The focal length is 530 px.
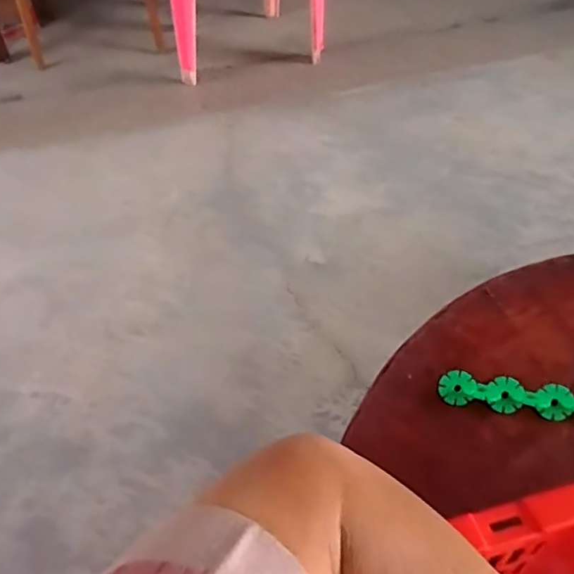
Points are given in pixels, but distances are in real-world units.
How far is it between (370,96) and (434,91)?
193mm

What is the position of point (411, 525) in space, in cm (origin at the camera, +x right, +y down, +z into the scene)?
(5.2, 9.8, 25.2)

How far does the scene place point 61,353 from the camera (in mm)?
1114

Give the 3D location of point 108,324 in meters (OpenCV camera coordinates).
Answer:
(-0.388, 0.074, 1.142)

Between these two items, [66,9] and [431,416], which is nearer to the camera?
[431,416]

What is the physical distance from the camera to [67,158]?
136.2 cm

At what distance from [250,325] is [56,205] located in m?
0.594

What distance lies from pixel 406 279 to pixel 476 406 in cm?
66.8

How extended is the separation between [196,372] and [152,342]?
0.111 metres

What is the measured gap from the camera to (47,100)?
158.0cm

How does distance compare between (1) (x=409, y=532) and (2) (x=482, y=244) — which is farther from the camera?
(2) (x=482, y=244)

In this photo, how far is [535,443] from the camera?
507mm

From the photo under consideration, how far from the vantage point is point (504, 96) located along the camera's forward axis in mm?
1576

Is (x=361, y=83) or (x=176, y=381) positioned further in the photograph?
(x=361, y=83)

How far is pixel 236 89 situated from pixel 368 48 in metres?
0.494

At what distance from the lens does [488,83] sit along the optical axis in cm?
160.6

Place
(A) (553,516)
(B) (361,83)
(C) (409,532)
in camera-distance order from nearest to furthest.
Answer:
(C) (409,532)
(A) (553,516)
(B) (361,83)

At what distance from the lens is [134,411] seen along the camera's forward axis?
1.095 meters

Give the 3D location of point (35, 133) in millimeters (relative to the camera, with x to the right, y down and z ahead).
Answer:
(-797, -487, 1551)

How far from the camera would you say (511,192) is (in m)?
1.357

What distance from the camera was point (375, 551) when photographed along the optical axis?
9.50 inches

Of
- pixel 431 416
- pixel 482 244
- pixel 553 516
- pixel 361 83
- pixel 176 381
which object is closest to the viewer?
pixel 553 516

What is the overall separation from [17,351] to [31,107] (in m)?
0.879
